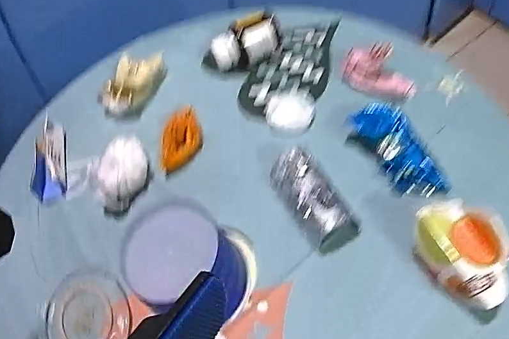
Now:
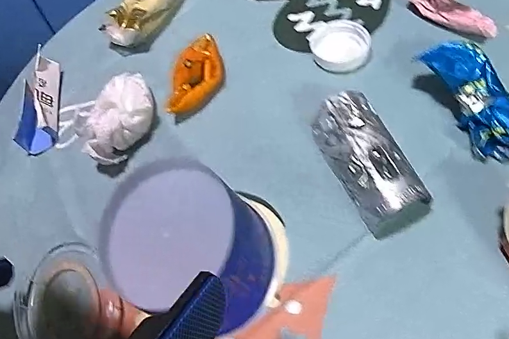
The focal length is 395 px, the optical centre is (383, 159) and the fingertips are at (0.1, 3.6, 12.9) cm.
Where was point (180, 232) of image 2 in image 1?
[181, 252]
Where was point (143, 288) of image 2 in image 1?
[155, 293]
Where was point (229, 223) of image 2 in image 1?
[215, 247]
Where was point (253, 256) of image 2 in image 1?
[231, 272]
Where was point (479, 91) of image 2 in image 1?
[393, 142]
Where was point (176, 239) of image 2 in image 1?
[178, 257]
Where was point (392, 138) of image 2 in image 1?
[328, 180]
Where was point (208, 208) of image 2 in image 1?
[200, 235]
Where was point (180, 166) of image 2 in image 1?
[177, 204]
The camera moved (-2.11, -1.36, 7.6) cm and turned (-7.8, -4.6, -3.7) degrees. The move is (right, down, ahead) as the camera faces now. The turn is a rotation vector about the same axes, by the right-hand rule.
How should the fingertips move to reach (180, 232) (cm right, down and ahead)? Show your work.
In image 1: (181, 252)
Lens distortion: too large to triangulate
Depth by eye ≈ 15.2 cm
Right of the camera ≈ -8.8 cm
Down from the camera ≈ 3.2 cm
From the fingertips = (right, down, depth) - fingertips = (-8.8, 3.2, 15.2) - (0.1, 3.6, 12.9) = (-8.9, -0.4, 2.3) cm
Between the fingers? no
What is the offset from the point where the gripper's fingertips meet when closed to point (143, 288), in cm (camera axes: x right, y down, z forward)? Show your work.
In image 1: (155, 293)
Lens distortion: large, but it mostly cancels out here
Without the rotation = (155, 293) rotated by (7.8, 4.6, 3.7) degrees = (196, 218)
Shift in y = 218 - 288 = -70 px
Pixels from centre = 218 - 159 = 59 px
Depth = (focal length · move down - pixels from centre · move ahead) / shift = (395 · (-1.36) - 59 · 7.6) / (-70) = (-537.2 - 448.4) / (-70) = -985.6 / (-70) = 14.1 cm
Right of the camera ≈ -10.4 cm
Down from the camera ≈ 5.6 cm
From the fingertips = (right, down, depth) - fingertips = (-10.4, 5.6, 14.1) - (0.1, 3.6, 12.9) = (-10.5, 2.0, 1.2) cm
Between the fingers? no
